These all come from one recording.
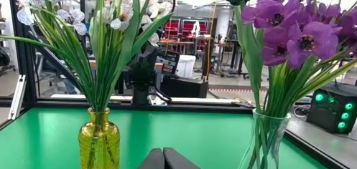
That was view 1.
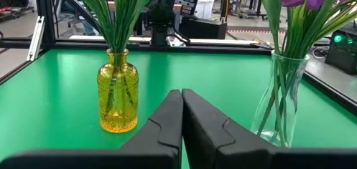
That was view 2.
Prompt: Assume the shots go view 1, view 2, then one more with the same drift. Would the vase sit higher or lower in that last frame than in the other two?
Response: higher

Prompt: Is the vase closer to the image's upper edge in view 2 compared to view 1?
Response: yes

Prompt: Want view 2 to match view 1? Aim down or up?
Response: up

